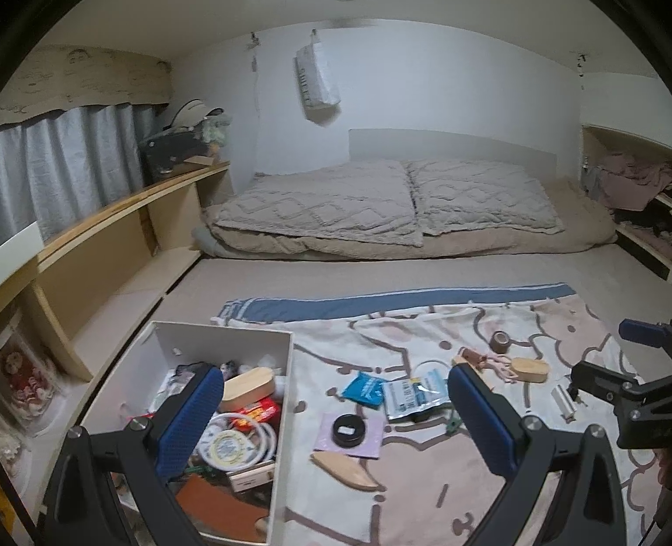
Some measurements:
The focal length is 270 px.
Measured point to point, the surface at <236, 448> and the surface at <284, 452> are 54 millimetres apart.
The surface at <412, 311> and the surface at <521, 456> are 499 millimetres apart.
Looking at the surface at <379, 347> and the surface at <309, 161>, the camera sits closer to the surface at <379, 347>.
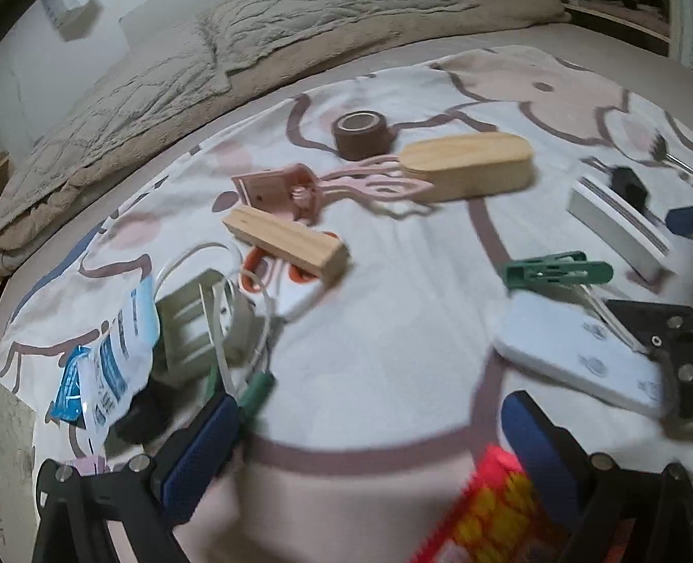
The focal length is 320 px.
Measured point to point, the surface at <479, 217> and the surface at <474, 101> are 181 millimetres apart.
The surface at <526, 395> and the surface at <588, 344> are 37 millimetres apart.
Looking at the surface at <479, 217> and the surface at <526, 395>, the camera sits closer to the surface at <526, 395>.
